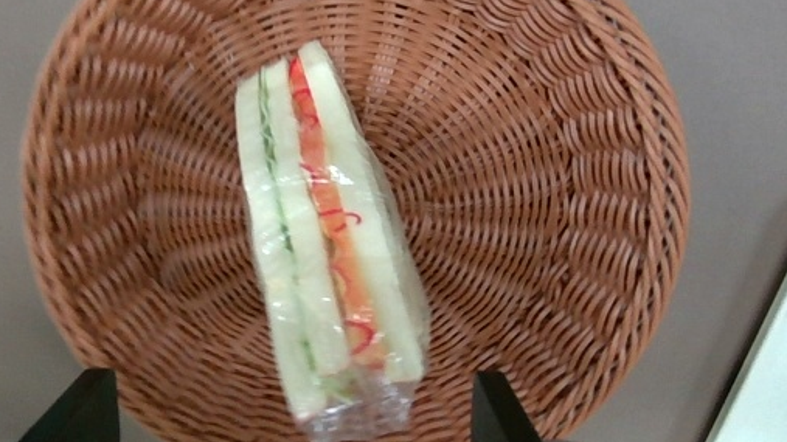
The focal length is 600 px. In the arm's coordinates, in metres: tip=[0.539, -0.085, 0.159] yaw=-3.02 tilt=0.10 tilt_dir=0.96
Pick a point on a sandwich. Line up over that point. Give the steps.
Sandwich: at (325, 252)
Going straight down, the gripper lands at: (317, 304)
Offset right in the image ≈ 0.002 m
Offset up in the image ≈ 0.014 m
Image right, in the arm's axes = (cos(yaw), sin(yaw)) = (cos(-3.02), sin(-3.02)) = (-0.993, -0.121)
Image up, in the arm's axes = (-sin(yaw), cos(yaw)) = (0.121, -0.993)
Move = offset right × image right + offset up × image up = 0.002 × (-0.993, -0.121) + 0.014 × (0.121, -0.993) = (0.000, -0.014) m
Target = tip + move = (0.539, -0.085) + (0.000, -0.014) = (0.539, -0.099) m
Length of the move = √(0.000² + (-0.014)²) = 0.014 m
Lined up already (within 0.02 m)? 0.014 < 0.02, so yes
